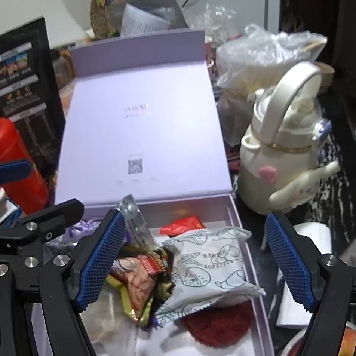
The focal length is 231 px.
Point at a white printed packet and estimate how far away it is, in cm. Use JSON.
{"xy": [216, 265], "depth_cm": 16.2}
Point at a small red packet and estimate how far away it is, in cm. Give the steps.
Location: (184, 225)
Edges: (160, 232), (200, 221)
Apparent size = √((200 - 160)² + (232 - 221)²) = 41 px
Real size ≈ 4.5 cm
Distance from the camera = focal length · real size / apparent size = 231 · 4.5 / 41 = 25.4 cm
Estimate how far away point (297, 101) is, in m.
0.212
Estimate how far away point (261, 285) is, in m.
0.224
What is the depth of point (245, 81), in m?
0.321
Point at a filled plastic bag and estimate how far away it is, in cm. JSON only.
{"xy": [268, 56], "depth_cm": 30.2}
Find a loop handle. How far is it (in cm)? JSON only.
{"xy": [286, 102], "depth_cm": 18.7}
